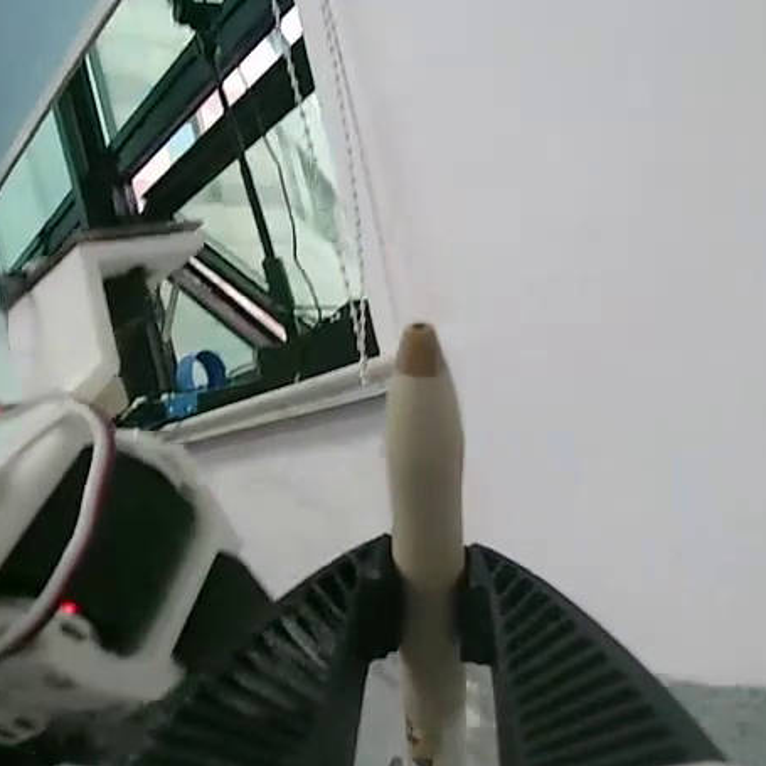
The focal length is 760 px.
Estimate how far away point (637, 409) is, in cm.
47.9
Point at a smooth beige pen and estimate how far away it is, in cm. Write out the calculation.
Location: (423, 433)
Edge pixels: (396, 564), (462, 564)
Span in the image = 462 - 396 = 66 px
Physical span: about 1.0 cm
Depth = focal length * physical span / span in the image = 760 * 1.0 / 66 = 11.5 cm
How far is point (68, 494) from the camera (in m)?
0.139
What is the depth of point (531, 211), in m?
0.510
